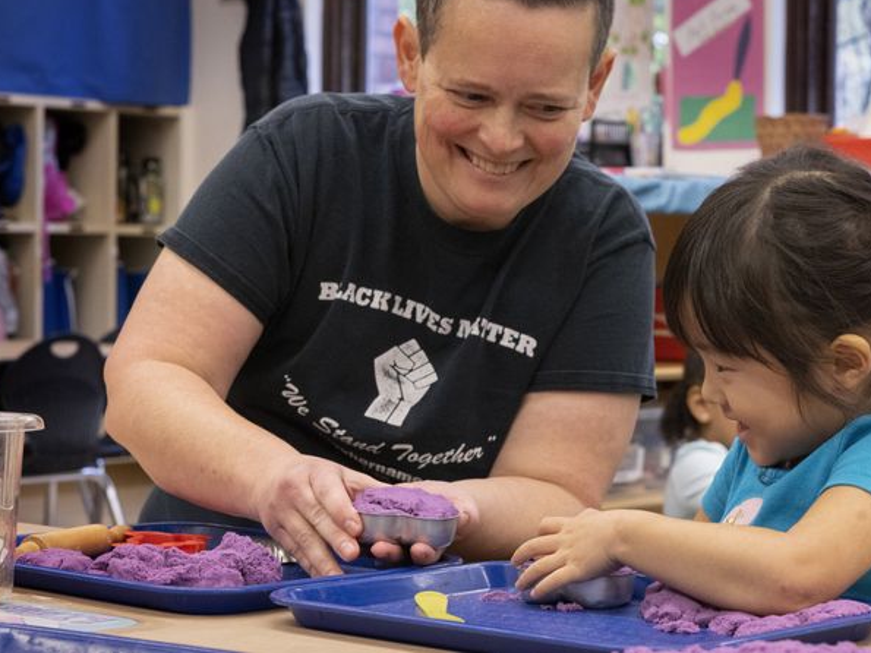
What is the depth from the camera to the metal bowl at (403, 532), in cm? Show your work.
Edge pixels: (362, 528), (456, 534)
Real size across the line of sight ~ 7.4 cm
Size in the image = sqrt((456 - 362)**2 + (534 - 528)**2) = 94 px
Focal length ~ 1630 px
Distance = focal length * real size / size in the image = 1630 * 7.4 / 94 = 128.3 cm
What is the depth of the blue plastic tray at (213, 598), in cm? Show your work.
Edge pixels: (13, 568), (412, 568)
Real size across the line of sight ~ 28.5 cm
Size in the image = 412 - 13 = 399 px
Distance = focal length * real size / size in the image = 1630 * 28.5 / 399 = 116.4 cm
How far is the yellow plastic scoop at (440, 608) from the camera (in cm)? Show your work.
Edge pixels: (414, 595), (463, 621)
Real size across the line of sight ~ 3.9 cm
Size in the image = sqrt((463 - 414)**2 + (621 - 595)**2) = 55 px
Distance = focal length * real size / size in the image = 1630 * 3.9 / 55 = 115.6 cm
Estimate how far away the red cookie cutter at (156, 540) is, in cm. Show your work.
Edge pixels: (122, 538), (208, 544)
Real size across the line of sight ~ 7.2 cm
Size in the image = sqrt((208 - 122)**2 + (544 - 538)**2) = 86 px
Distance = focal length * real size / size in the image = 1630 * 7.2 / 86 = 136.5 cm
